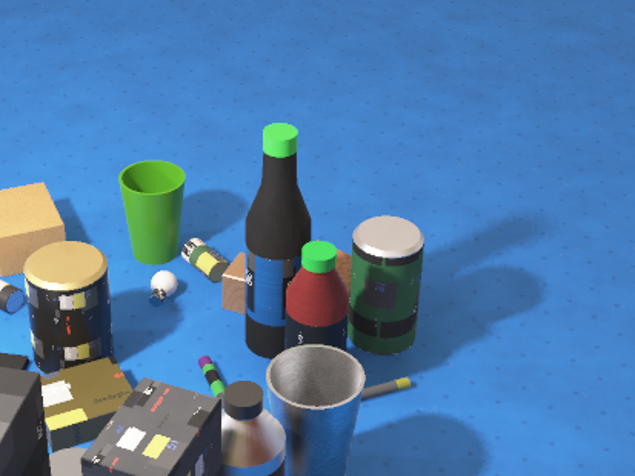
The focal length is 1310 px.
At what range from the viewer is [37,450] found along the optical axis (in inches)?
37.65

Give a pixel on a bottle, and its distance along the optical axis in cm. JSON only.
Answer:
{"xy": [274, 241], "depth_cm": 116.5}

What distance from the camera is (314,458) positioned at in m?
1.058

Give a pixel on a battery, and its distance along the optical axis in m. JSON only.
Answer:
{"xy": [205, 260], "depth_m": 1.331}

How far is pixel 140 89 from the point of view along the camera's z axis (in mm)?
1676

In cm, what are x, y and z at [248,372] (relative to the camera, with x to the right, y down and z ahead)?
(-6.4, 12.5, 122.5)

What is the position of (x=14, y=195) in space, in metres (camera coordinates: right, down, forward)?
(-0.317, -0.044, 1.370)

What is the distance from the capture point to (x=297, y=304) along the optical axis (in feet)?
3.729

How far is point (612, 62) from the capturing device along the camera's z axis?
5.854 ft

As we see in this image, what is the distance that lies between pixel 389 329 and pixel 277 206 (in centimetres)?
16.9

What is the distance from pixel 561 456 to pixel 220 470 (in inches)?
13.08

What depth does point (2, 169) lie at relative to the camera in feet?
4.940

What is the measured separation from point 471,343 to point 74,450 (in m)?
0.403

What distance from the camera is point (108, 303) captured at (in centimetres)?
119.3

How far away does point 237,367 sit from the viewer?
4.036ft

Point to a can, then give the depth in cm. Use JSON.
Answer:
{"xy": [68, 306], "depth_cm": 115.5}
